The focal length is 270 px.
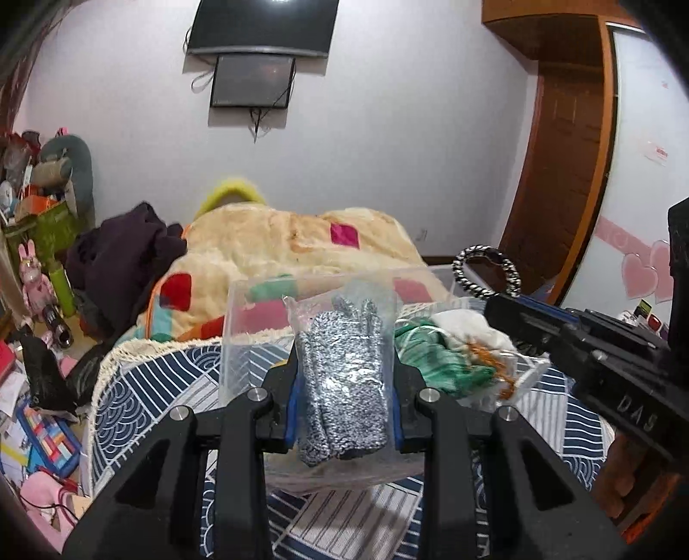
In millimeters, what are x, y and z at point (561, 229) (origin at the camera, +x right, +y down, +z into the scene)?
(1604, -364, 1448)

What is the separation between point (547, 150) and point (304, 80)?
6.026ft

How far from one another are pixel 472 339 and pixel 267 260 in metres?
0.50

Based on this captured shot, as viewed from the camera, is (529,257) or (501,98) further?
(529,257)

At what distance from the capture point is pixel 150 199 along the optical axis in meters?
1.10

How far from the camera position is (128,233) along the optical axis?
44.7 centimetres

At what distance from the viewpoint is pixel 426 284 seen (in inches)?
11.33

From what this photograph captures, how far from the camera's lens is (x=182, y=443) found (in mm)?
50

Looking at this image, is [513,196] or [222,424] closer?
[222,424]

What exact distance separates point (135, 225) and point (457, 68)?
1.91 meters

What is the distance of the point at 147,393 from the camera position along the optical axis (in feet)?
0.60

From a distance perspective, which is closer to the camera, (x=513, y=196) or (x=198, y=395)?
(x=198, y=395)

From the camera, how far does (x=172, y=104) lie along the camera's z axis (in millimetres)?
894

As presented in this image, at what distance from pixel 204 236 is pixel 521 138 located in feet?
7.79

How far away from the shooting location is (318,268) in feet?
1.91

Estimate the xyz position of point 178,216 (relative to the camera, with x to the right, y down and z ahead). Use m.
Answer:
(-0.911, -0.343, 1.218)

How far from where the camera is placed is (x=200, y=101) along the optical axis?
94.9cm
